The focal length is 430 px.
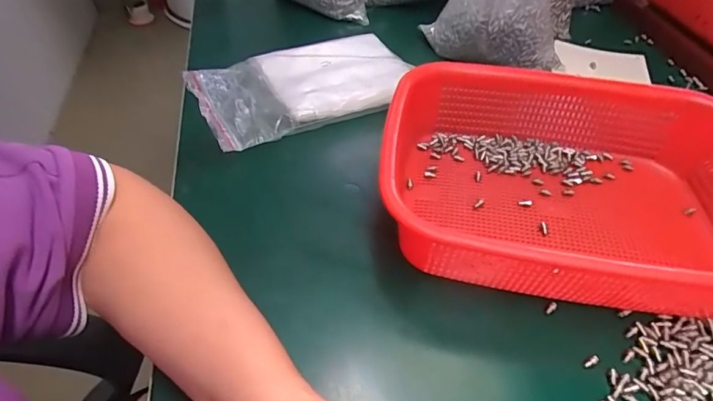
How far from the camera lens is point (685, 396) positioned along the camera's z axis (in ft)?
0.875

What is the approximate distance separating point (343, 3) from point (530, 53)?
0.897ft

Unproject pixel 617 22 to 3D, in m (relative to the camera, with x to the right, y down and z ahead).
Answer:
(0.368, -0.250, 0.613)

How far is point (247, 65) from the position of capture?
19.71 inches

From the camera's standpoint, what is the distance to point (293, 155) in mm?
422

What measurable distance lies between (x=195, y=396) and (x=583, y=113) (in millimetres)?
381

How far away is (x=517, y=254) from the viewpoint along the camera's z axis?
255 mm

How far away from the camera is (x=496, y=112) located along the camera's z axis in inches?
16.07

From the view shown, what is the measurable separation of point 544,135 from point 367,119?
0.569 ft

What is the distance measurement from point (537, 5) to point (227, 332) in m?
0.449

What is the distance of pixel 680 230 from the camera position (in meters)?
0.358

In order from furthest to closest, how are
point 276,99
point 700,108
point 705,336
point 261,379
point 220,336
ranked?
point 276,99 → point 700,108 → point 705,336 → point 220,336 → point 261,379

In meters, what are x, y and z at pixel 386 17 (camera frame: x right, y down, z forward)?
(0.043, -0.265, 0.628)

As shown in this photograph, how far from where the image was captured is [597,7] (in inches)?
24.23

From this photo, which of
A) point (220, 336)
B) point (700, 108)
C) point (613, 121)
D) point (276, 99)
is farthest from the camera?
point (276, 99)

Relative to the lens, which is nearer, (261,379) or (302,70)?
(261,379)

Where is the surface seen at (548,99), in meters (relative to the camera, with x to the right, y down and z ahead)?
(0.173, -0.091, 0.392)

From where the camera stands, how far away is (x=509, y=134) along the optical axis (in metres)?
0.418

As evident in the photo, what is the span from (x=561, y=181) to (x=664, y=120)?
100 millimetres

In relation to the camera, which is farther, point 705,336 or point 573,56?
point 573,56

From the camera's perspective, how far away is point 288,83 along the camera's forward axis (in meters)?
0.470

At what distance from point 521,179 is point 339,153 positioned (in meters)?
0.171

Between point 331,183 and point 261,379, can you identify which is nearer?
point 261,379
